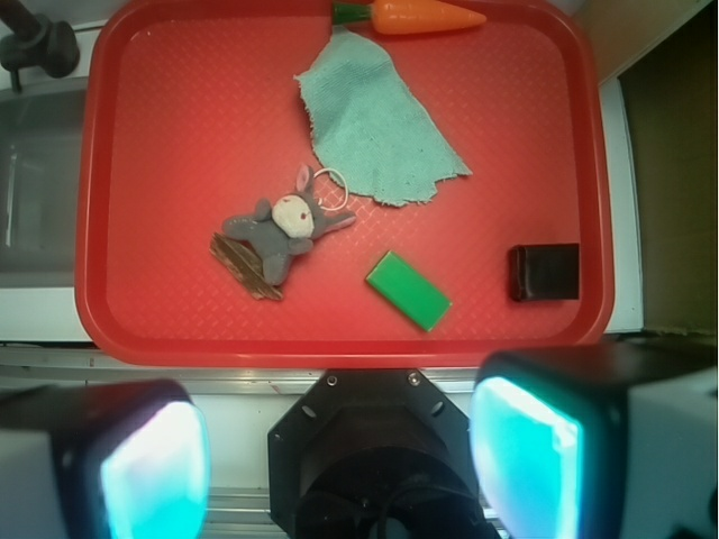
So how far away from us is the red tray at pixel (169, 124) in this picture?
287 millimeters
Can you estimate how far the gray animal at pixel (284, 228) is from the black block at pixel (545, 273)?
191 millimeters
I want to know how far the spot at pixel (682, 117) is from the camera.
248 millimeters
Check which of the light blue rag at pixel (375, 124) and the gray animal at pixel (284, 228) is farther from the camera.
The light blue rag
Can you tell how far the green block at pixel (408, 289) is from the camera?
269 millimeters
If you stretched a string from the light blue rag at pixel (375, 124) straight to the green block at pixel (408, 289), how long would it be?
131 millimeters
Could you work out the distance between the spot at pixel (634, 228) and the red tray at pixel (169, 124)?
395 millimeters
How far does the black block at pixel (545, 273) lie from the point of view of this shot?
267 millimeters
